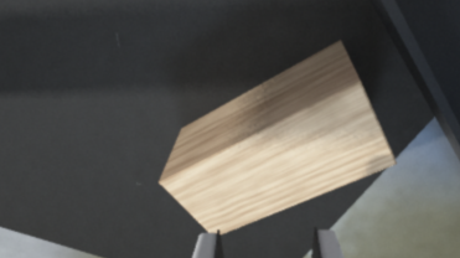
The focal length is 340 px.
Is the arm lined up on the block, give or take 0.03 metres? Answer: Yes
What forward advance puts the fingertips level with the block? Answer: Approx. 0.042 metres
